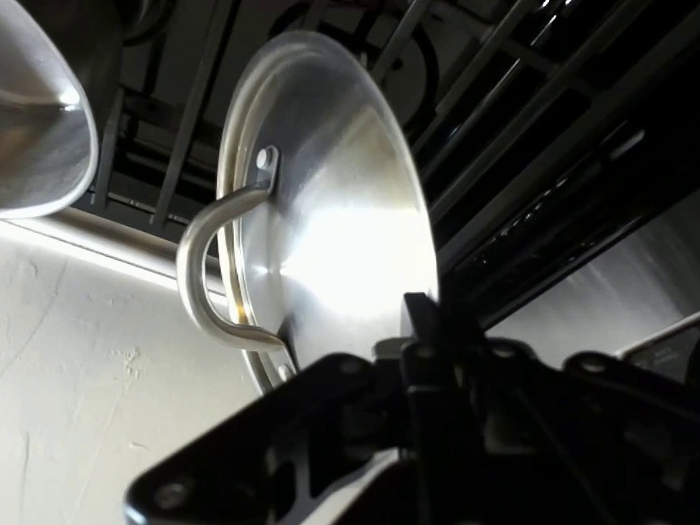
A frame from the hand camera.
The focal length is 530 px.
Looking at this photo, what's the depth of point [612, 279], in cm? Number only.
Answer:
32.1
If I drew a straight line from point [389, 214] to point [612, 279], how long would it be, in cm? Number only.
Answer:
20.0
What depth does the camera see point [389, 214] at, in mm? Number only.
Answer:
182
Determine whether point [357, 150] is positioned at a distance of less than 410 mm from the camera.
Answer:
yep
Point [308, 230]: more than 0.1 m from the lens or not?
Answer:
yep
